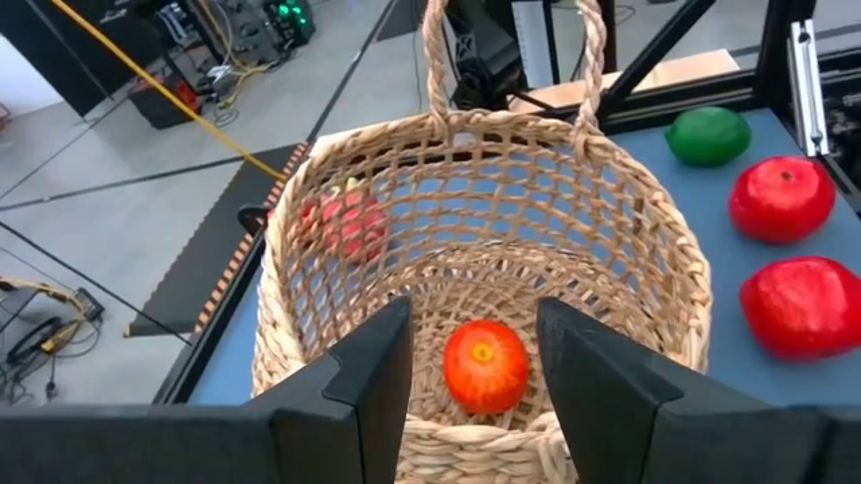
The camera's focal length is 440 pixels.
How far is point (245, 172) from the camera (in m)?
2.980
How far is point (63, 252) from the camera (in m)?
3.007
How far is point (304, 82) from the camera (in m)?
3.902
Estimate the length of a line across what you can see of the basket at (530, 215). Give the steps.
Real span ≈ 24.3 cm
Opposite edges: (267, 242), (696, 242)
Span in the image = 696 - 267 = 429 px
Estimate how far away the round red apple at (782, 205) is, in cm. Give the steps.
Real span ≈ 8.0 cm
Opposite edges: (782, 156), (782, 242)
Span in the image = 242 - 156 = 86 px
Distance = focal length * real span / span in the image = 440 * 8.0 / 86 = 40.9 cm
